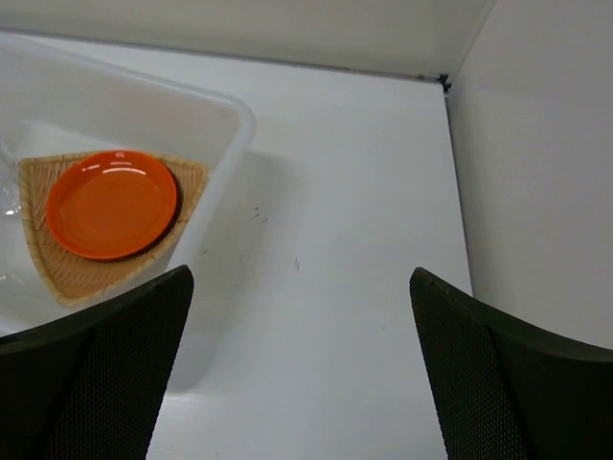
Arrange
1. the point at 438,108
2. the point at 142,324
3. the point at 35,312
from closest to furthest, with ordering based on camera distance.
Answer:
1. the point at 142,324
2. the point at 35,312
3. the point at 438,108

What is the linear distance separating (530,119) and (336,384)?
1.275 feet

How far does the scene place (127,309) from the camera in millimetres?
99

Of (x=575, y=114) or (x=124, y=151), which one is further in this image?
(x=124, y=151)

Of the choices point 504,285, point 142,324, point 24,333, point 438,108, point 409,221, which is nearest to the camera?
point 24,333

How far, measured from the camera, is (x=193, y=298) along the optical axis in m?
0.450

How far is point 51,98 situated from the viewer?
499 millimetres

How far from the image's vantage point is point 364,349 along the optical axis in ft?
1.456

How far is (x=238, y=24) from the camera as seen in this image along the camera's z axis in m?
0.606

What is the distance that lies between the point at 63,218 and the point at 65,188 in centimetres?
4.2

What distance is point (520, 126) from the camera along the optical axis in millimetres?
466

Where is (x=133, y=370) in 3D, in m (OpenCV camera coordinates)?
(-0.049, 0.039, 0.101)

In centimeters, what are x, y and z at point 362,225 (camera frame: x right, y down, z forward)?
(6.5, -0.2, 51.8)

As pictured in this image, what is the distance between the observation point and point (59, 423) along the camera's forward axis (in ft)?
0.239

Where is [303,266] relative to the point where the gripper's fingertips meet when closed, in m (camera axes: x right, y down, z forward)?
(-0.009, 0.032, 0.333)

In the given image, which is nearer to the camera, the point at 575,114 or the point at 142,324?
the point at 142,324

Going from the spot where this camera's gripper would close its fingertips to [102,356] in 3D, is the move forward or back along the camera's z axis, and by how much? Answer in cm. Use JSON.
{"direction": "back", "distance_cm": 6.2}

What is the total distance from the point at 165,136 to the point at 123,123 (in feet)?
0.205

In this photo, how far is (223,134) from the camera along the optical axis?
1.486 feet

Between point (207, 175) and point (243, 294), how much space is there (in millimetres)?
155

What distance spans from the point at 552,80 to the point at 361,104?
0.925 ft

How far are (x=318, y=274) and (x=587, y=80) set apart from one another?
351 mm

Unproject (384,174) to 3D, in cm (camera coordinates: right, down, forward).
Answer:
(10.3, -7.8, 56.0)

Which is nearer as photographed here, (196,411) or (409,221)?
(196,411)

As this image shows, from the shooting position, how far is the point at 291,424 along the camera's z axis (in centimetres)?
40.1

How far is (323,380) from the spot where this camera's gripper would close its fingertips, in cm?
31.6

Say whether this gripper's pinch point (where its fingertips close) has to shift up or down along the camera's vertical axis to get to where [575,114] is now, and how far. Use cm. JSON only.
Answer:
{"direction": "up", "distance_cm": 13.3}
